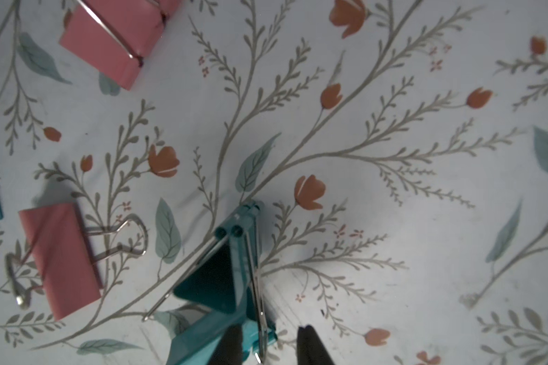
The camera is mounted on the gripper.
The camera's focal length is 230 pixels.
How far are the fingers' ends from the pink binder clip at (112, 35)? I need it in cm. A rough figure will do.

14cm

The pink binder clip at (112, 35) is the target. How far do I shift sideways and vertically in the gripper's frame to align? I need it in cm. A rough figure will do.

left: 7cm, up: 10cm

